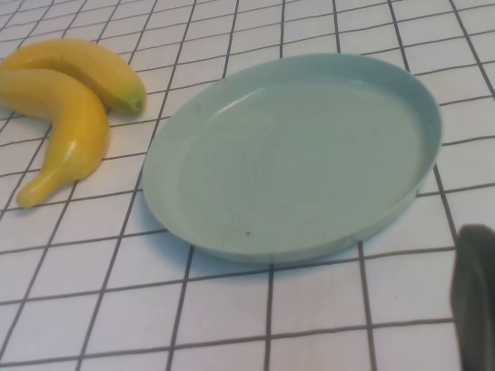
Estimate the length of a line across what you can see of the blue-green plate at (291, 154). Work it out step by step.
Real size ~ 18.0 cm
Edges: (146, 196), (442, 122)
Size in pixels = sqrt((442 - 146)**2 + (196 - 122)**2) = 305 px
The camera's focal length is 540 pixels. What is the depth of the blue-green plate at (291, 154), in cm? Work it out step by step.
Depth = focal length * real size / size in pixels = 540 * 18.0 / 305 = 31.9 cm
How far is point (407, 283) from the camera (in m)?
0.260
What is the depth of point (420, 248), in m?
0.274
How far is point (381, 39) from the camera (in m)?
0.432
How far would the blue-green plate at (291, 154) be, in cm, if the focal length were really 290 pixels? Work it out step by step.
Depth = focal length * real size / size in pixels = 290 * 18.0 / 305 = 17.1 cm
